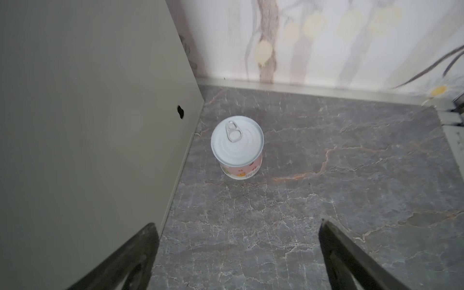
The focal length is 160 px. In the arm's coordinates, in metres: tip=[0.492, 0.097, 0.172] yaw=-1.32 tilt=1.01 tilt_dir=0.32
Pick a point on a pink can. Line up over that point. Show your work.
Pink can: pixel (237, 146)
Going straight down, the gripper lands at: (248, 239)
Offset right in the picture ≈ -0.008 m
Offset up in the picture ≈ 0.105 m
Picture right, in the arm's axes = (cos(yaw), sin(yaw)) = (cos(-1.32), sin(-1.32)) = (0.248, -0.969)
Picture up, in the arm's axes = (-sin(yaw), cos(yaw)) = (0.969, 0.248)
Move = offset right × picture right + offset up × picture up = -0.008 × (0.248, -0.969) + 0.105 × (0.969, 0.248) = (0.100, 0.034) m
New position = tip + move = (0.492, 0.097) + (0.100, 0.034) = (0.592, 0.131) m
Distance to move = √(0.100² + 0.034²) = 0.106 m
Lined up before moving (within 0.02 m)? 0.106 ≥ 0.02, so no
